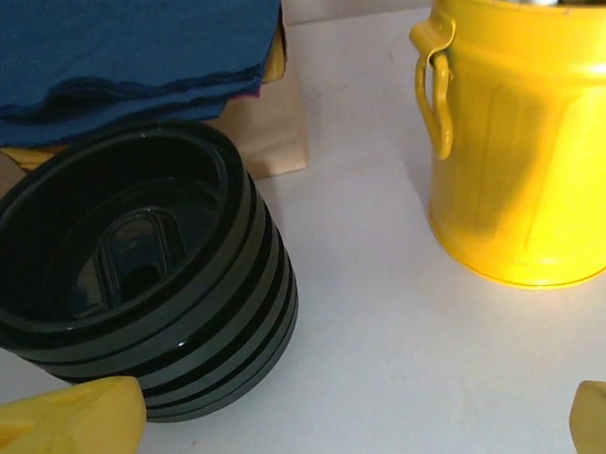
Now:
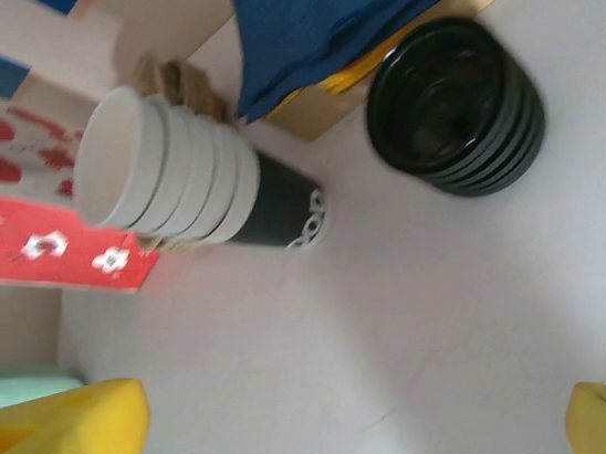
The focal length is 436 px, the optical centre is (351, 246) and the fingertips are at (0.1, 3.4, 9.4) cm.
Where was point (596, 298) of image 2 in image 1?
out of view
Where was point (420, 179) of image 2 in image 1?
[18, 352]
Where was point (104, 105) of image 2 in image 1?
out of view
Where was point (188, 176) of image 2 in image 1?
out of view
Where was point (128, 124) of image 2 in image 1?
out of view
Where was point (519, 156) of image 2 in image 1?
[229, 367]
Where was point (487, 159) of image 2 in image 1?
[162, 354]
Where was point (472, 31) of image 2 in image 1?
[217, 150]
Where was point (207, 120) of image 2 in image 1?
out of view
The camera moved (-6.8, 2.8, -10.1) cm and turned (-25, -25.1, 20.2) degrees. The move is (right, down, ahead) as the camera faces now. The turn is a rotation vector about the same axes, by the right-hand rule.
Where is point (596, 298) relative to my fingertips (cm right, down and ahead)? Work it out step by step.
Match in image 1: out of view, so can't triangulate
Depth ~ 24.3 cm
Right of the camera ~ 13.8 cm
Down from the camera ~ 3.0 cm
From the fingertips = (right, down, depth) - fingertips = (13.8, 3.0, 24.3) - (0.1, 3.4, 9.4) = (13.7, -0.4, 14.9) cm
Would closing now pinch that exact spot? no
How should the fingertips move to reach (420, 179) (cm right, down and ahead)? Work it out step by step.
Match in image 1: (18, 352)
Lens distortion: small
Corrected for the turn = (18, 352) rotated by (25, 25.1, -20.2) degrees = (275, 215)
Parallax in x = 275 - 420 = -145 px
Pixels from centre = 275 - 351 = -76 px
Depth = (focal length * move right - pixels from centre * move ahead) / parallax = (436 * (-6.8) - (-76) * (-10.1)) / (-145) = (-2964.8 - 767.6) / (-145) = -3732.4 / (-145) = 25.7 cm
Right of the camera = (x - centre x) * depth / focal length = (420 - 351) * 25.7 / 436 = 4.1 cm
Down from the camera = (y - centre y) * depth / focal length = (179 - 246) * 25.7 / 436 = -3.9 cm
From the fingertips = (right, down, depth) - fingertips = (4.1, -3.9, 25.7) - (0.1, 3.4, 9.4) = (4.0, -7.3, 16.3) cm
Would closing now pinch that exact spot? no
